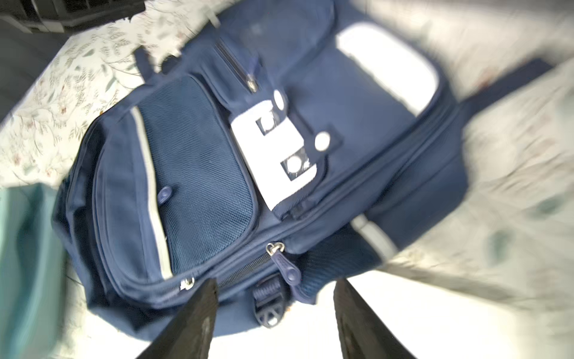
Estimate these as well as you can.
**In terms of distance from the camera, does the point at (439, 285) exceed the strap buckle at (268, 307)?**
yes

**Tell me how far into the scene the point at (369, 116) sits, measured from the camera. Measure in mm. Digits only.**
183

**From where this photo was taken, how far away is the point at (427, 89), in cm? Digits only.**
17.1

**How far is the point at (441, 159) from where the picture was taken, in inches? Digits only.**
6.5

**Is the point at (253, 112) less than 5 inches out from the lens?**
no

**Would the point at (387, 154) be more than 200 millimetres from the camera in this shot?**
no

